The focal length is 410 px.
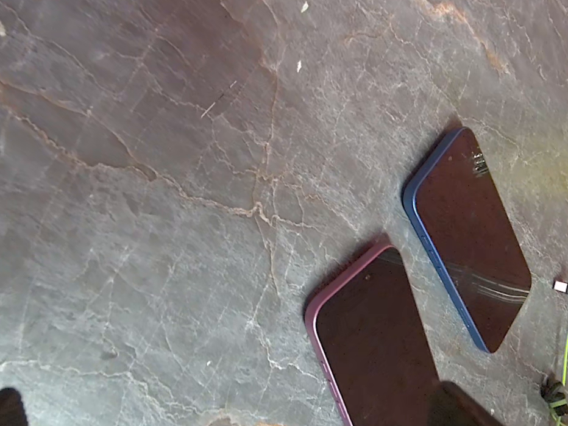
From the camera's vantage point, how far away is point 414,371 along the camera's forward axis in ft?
0.89

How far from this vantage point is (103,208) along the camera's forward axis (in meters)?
0.16

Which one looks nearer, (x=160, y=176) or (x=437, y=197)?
(x=160, y=176)

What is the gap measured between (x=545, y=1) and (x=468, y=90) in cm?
12.3

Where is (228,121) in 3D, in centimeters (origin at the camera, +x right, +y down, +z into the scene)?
(-2.7, -4.1, 19.0)

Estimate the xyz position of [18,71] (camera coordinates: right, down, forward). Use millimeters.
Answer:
(-99, -49, 136)

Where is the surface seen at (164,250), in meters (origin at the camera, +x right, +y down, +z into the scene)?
(-0.054, 0.015, 0.178)

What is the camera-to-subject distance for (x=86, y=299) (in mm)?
161

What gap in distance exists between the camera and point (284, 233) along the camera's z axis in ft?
0.71

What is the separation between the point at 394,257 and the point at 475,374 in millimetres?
136

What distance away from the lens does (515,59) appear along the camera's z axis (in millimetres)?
327

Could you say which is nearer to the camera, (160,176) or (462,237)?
(160,176)

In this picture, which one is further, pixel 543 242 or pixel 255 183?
pixel 543 242

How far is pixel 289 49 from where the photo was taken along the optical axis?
0.21 metres

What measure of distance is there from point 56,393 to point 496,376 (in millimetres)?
312

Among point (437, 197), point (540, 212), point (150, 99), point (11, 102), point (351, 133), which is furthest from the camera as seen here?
point (540, 212)

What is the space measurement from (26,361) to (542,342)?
0.39 metres

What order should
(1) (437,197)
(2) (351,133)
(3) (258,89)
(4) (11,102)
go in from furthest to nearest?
(1) (437,197)
(2) (351,133)
(3) (258,89)
(4) (11,102)

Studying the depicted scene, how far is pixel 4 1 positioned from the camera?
131 millimetres

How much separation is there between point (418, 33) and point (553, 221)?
20.9 centimetres

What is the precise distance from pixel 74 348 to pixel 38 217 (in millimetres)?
52

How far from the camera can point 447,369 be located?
12.14 inches

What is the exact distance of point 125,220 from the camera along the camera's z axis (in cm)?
16.6
